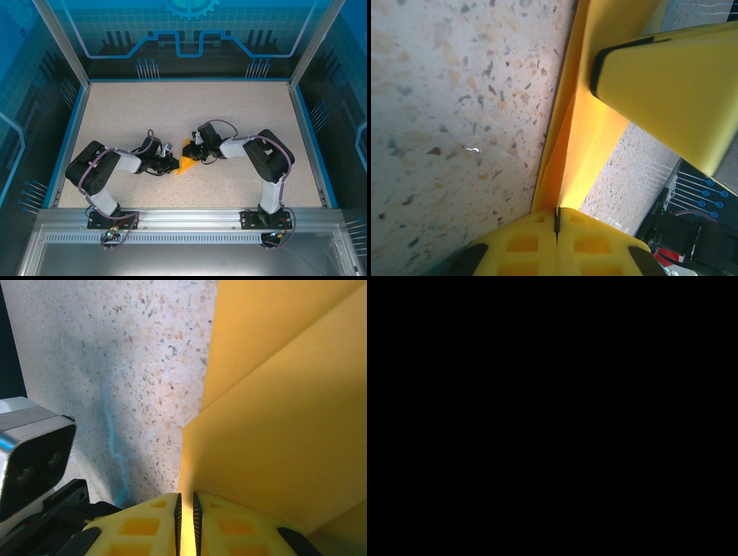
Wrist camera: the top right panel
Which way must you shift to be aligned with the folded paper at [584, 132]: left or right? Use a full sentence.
To bring the tool in line with the folded paper at [584, 132], nudge it right.
